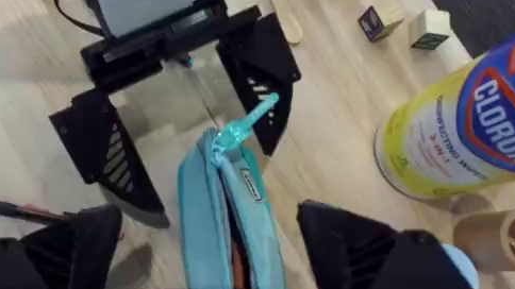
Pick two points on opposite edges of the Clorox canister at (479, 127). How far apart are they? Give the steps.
Actual span ≈ 10.0 cm
Edge pixels: (448, 74), (511, 181)
Span in pixels = √((511 - 448)² + (181 - 74)²) = 124 px
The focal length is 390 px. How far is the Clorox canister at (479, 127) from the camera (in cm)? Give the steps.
Distance = focal length × actual span / span in pixels = 390 × 10.0 / 124 = 31.5 cm
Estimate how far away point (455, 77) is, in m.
0.318
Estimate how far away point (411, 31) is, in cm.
44.7
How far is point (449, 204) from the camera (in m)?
0.418
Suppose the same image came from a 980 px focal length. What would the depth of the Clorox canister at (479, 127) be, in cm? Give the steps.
Distance = focal length × actual span / span in pixels = 980 × 10.0 / 124 = 79.0 cm
